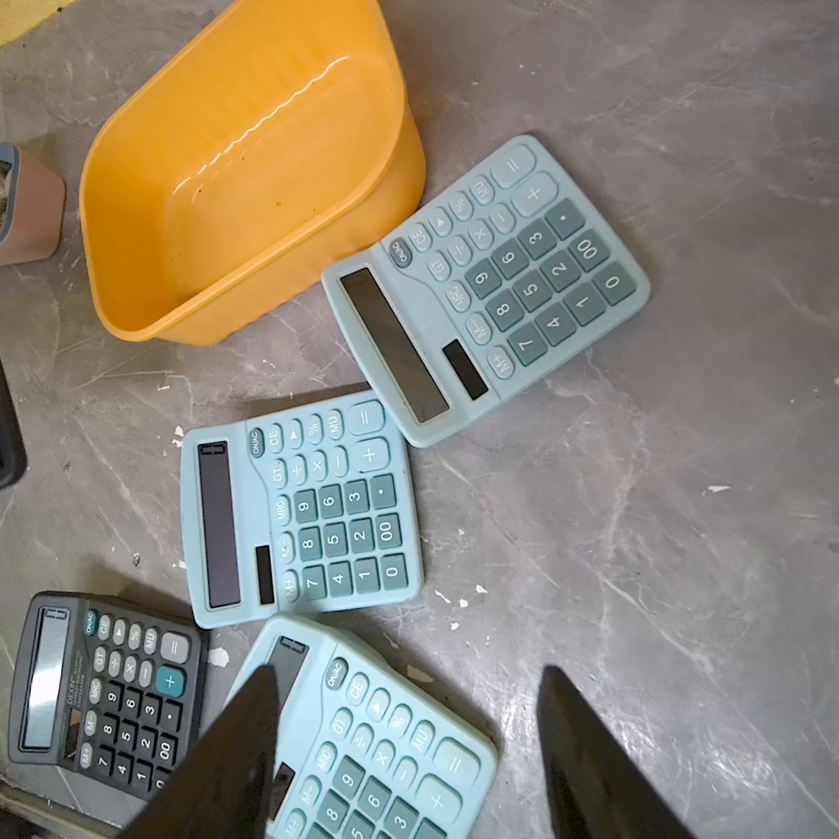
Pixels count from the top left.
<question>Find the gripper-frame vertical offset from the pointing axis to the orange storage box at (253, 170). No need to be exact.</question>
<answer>up 0.09 m</answer>
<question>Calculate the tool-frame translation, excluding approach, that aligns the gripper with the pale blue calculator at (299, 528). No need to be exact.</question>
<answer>left 0.06 m, down 0.10 m</answer>
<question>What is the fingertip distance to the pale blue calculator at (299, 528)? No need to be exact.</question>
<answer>0.21 m</answer>
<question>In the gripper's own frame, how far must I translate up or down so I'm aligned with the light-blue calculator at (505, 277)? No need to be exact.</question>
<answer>up 0.04 m</answer>
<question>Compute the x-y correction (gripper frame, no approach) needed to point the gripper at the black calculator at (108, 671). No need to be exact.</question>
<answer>left 0.21 m, down 0.22 m</answer>
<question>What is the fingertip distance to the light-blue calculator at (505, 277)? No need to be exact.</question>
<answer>0.22 m</answer>
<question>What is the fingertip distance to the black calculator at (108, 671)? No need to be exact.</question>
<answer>0.35 m</answer>
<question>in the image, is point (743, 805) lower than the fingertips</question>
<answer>yes</answer>
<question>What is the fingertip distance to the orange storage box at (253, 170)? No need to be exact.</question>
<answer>0.38 m</answer>
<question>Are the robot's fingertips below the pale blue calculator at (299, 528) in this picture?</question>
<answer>yes</answer>
